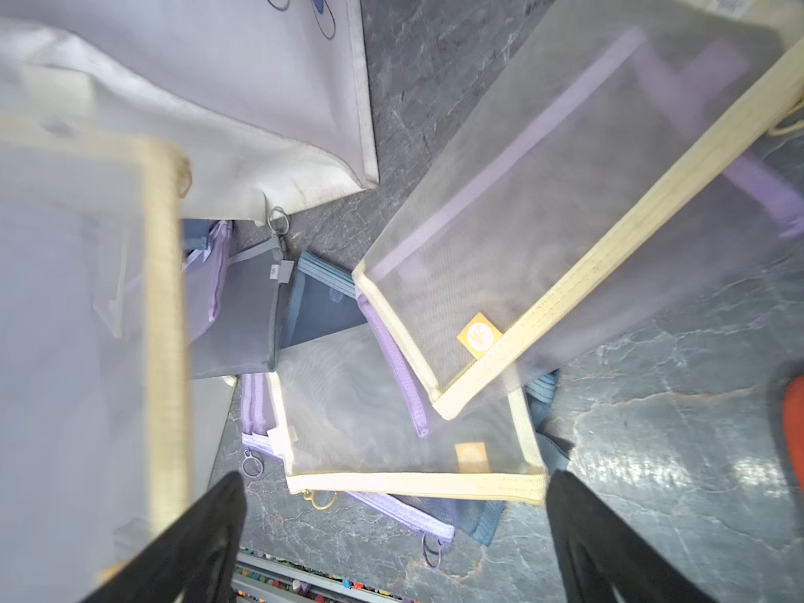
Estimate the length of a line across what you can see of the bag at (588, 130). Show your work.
True span ≈ 15.7 cm
Edge pixels: (535, 30), (678, 299)
Apparent span = √((678 - 535)² + (299 - 30)²) = 305 px
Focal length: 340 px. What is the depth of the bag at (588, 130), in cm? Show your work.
Depth = focal length · true span / apparent span = 340 · 15.7 / 305 = 17.5 cm
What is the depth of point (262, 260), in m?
0.33
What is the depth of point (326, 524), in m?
0.32
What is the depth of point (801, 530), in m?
0.15
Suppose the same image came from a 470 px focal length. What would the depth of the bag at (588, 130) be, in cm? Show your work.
Depth = focal length · true span / apparent span = 470 · 15.7 / 305 = 24.2 cm
